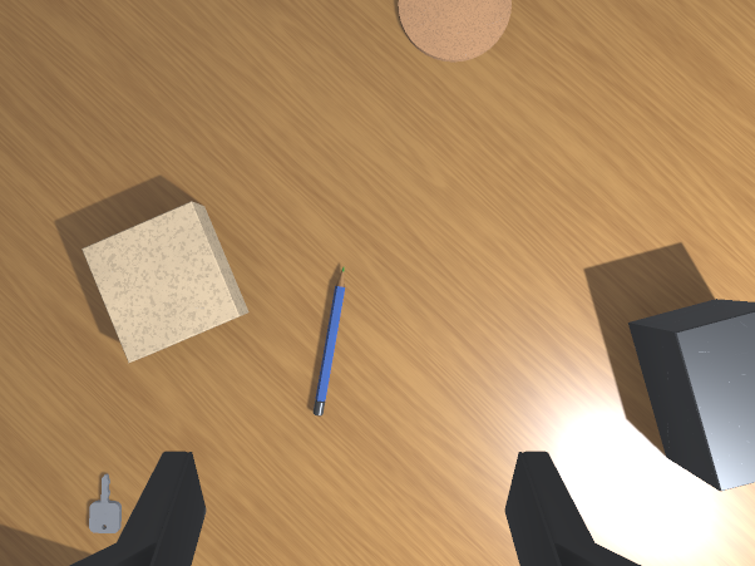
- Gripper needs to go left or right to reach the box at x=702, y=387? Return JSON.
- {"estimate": "right"}
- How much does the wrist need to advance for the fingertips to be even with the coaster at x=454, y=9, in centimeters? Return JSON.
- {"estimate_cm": 37.5}
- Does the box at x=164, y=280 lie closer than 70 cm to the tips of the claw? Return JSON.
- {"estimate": true}
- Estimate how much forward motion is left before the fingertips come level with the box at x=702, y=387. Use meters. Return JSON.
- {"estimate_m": 0.175}
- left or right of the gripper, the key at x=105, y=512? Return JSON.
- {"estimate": "left"}
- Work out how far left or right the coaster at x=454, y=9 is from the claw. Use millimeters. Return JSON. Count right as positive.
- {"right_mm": 79}
